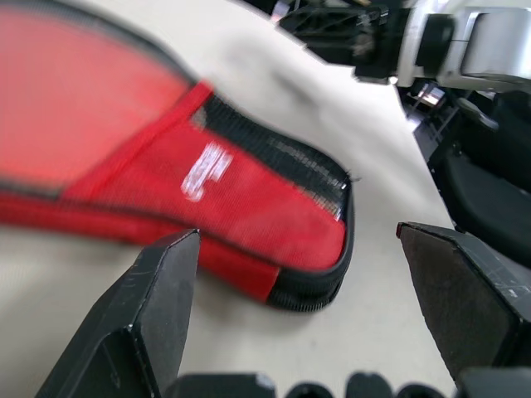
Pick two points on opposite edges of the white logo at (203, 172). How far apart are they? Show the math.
Physical size ≈ 1.4 cm
Opposite edges: (193, 165), (217, 181)
Size in the image = √((217 - 193)² + (181 - 165)²) = 29 px
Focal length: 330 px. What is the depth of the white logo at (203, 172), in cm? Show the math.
Depth = focal length × physical size / size in the image = 330 × 1.4 / 29 = 15.9 cm
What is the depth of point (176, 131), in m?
0.17
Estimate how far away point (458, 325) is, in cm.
7.3
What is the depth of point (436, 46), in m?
0.24
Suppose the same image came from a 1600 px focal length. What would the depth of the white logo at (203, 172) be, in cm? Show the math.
Depth = focal length × physical size / size in the image = 1600 × 1.4 / 29 = 77.2 cm
